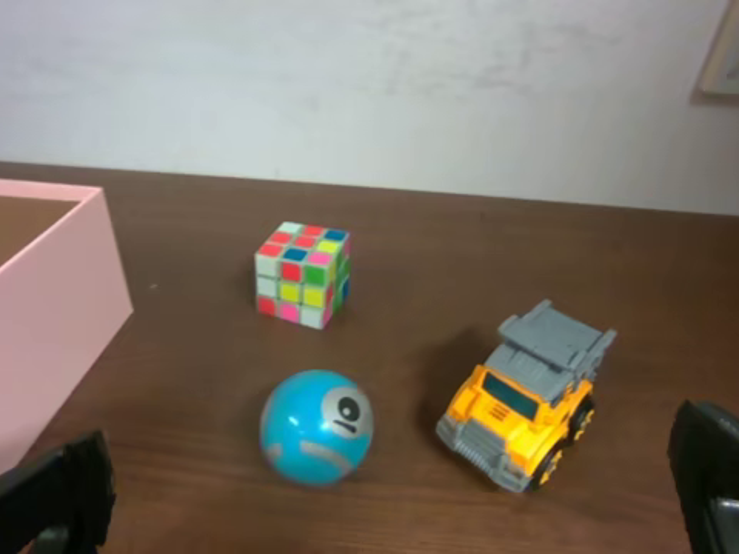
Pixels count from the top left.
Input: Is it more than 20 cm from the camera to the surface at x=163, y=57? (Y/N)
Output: Y.
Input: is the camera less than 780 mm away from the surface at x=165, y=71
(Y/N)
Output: Y.
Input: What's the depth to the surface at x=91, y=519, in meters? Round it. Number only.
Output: 0.09
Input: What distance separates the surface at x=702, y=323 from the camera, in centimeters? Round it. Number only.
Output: 43
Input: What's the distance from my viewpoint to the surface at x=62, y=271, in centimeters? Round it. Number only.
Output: 29
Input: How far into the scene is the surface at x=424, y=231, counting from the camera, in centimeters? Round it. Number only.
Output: 53
